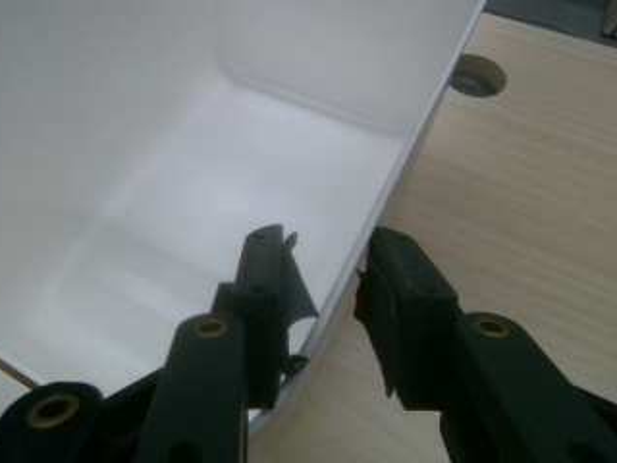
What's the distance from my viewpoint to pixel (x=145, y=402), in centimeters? I'd say 6.3 cm.
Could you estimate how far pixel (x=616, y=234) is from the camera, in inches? Depth: 10.6 in.
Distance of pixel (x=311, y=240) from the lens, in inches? It's 10.1 in away.
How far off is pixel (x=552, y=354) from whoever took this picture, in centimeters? It's about 23.3 cm away.
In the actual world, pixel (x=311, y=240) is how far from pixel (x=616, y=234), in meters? About 0.190 m, straight-line.
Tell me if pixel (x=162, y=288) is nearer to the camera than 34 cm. Yes
